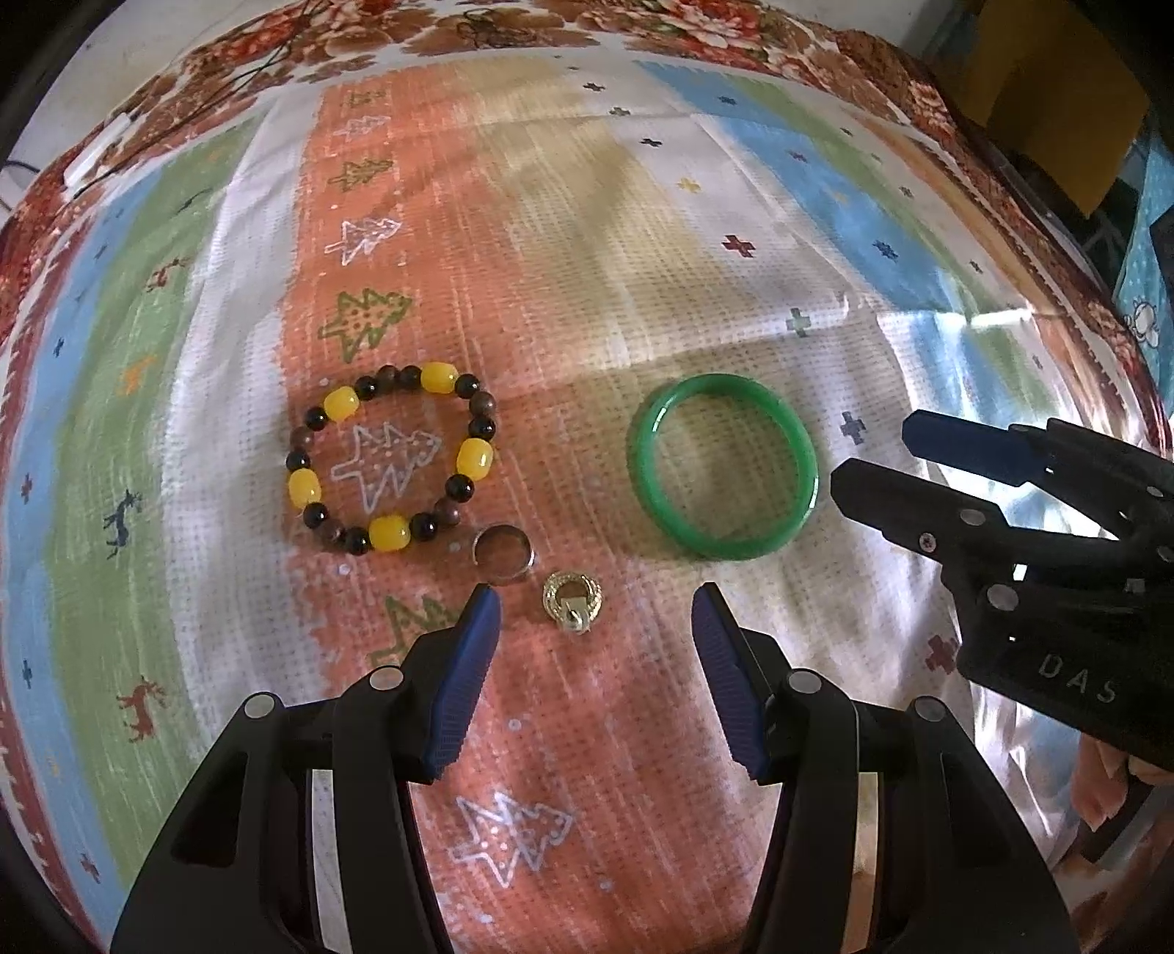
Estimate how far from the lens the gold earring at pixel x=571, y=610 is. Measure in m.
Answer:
About 0.140 m.
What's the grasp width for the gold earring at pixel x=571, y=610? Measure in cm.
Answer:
About 1.9 cm.
